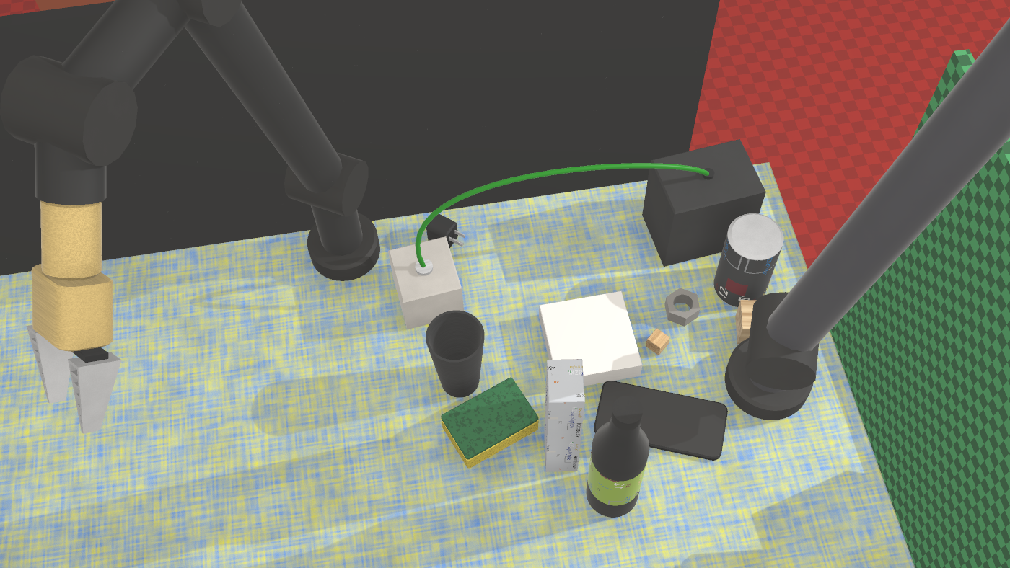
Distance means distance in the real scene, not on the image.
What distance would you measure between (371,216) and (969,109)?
1.283 m

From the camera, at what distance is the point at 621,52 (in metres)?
1.743

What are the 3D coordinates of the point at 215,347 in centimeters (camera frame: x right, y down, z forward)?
(-36.1, 7.9, 140.0)

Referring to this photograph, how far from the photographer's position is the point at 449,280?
1.361m

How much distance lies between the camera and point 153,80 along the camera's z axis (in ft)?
5.327

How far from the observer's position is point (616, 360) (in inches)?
53.02

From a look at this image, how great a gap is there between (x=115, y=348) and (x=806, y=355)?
83.3 cm

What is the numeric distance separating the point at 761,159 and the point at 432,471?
1.354 metres

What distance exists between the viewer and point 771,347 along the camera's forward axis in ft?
4.028

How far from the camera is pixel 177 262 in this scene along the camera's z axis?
146.4 centimetres

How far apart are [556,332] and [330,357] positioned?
282mm

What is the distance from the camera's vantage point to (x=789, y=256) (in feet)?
4.771

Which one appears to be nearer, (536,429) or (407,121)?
(536,429)

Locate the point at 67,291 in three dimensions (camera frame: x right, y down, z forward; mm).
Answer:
(-347, 6, 890)

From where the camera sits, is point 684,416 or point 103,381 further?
point 684,416

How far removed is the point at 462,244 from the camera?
145.4 centimetres
